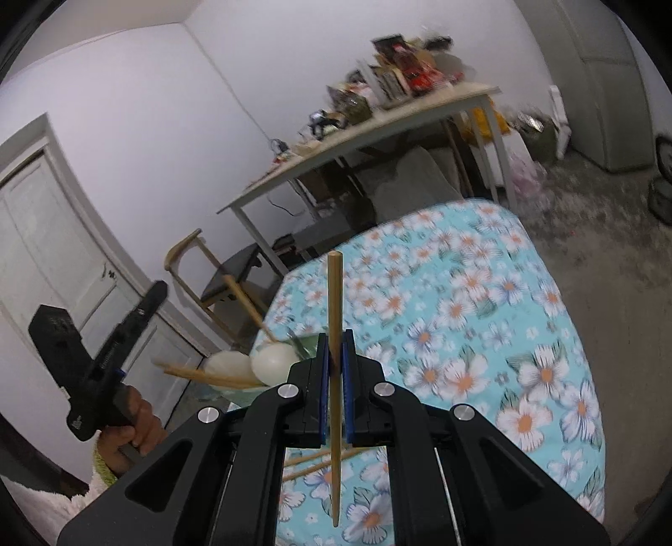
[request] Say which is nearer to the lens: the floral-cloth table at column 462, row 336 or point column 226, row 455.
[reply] point column 226, row 455
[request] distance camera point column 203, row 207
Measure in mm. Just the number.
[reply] 1531
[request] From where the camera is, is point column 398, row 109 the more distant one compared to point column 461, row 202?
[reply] Yes.
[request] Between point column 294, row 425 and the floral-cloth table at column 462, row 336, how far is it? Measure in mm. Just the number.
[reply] 305
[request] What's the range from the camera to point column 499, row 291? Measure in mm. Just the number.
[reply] 318
